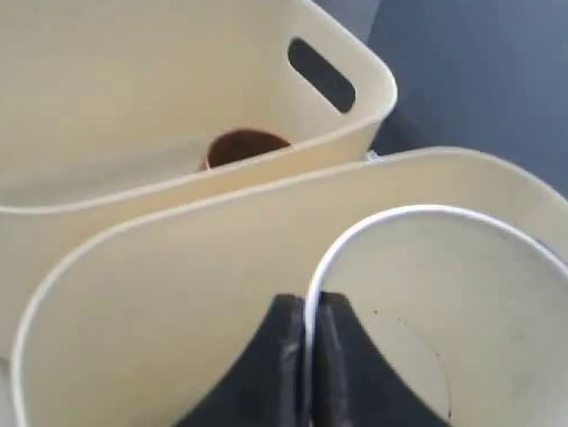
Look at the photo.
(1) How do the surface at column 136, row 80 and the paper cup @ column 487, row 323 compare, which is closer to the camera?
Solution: the paper cup @ column 487, row 323
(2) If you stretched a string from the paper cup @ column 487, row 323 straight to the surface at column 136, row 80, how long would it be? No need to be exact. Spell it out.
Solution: thirty-two centimetres
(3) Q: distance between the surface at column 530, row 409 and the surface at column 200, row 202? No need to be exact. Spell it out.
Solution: fourteen centimetres
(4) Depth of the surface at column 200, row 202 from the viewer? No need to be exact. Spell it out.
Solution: twenty-three centimetres
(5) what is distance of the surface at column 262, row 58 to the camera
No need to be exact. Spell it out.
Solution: forty-three centimetres
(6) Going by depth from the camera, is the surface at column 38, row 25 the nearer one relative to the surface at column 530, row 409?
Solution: no
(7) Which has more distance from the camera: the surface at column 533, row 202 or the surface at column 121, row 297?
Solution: the surface at column 533, row 202
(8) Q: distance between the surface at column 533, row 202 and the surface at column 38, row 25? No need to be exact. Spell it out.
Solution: thirty centimetres
